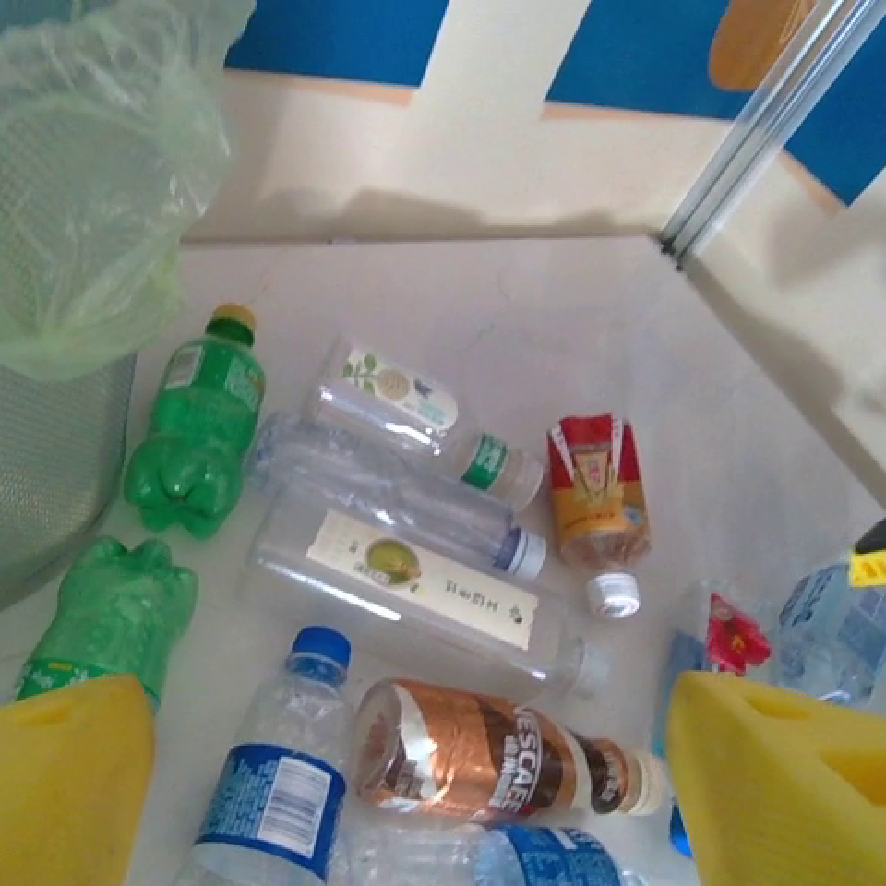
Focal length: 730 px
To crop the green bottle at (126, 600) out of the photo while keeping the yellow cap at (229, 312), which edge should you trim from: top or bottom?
bottom
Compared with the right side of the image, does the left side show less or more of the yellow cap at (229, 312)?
more
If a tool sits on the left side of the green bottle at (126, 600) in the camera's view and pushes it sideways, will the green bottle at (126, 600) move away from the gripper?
no
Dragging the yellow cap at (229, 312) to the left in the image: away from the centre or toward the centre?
away from the centre
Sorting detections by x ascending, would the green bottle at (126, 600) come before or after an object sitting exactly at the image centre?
before
